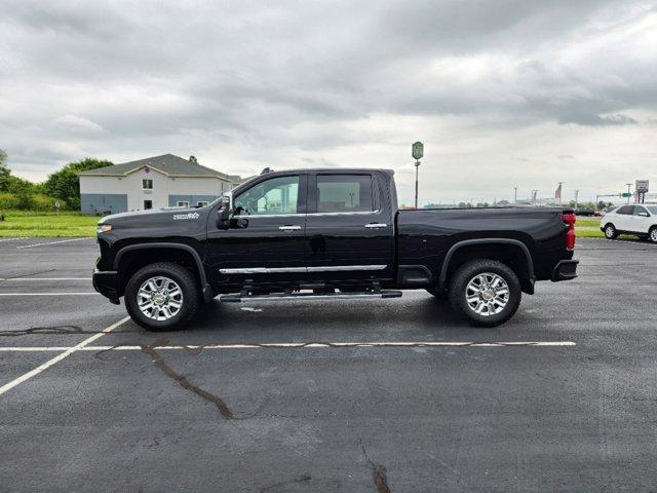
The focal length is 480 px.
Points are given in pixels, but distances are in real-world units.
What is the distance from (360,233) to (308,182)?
3.27 feet

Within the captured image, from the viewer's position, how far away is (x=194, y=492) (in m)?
2.80

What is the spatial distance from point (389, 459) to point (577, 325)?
4614mm

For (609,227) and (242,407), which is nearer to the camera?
(242,407)

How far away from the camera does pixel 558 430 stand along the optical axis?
351 cm

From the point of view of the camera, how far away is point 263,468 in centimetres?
304

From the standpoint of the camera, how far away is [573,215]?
622 cm

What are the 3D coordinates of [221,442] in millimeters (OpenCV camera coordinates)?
(-757, 1380, 3373)

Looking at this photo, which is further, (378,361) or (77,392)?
(378,361)

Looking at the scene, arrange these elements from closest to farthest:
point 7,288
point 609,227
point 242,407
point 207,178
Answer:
1. point 242,407
2. point 7,288
3. point 609,227
4. point 207,178

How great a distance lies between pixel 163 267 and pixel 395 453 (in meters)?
4.14

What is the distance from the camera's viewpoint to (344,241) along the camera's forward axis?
20.5 feet

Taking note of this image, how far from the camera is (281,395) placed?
13.8ft

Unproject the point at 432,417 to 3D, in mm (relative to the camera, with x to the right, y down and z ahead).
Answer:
(816, 1339, 3744)

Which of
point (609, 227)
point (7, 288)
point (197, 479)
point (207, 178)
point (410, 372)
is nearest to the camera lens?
point (197, 479)

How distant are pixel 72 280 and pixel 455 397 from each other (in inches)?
369

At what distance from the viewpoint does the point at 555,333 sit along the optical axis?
6.18m

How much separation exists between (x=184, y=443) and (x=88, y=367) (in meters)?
2.17

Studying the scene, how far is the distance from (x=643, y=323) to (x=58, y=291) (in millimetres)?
10046

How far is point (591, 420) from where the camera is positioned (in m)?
3.67

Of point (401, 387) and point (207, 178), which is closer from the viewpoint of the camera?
point (401, 387)

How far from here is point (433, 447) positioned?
10.8 ft

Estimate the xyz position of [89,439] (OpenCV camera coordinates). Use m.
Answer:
(-1.72, 1.39, 3.44)
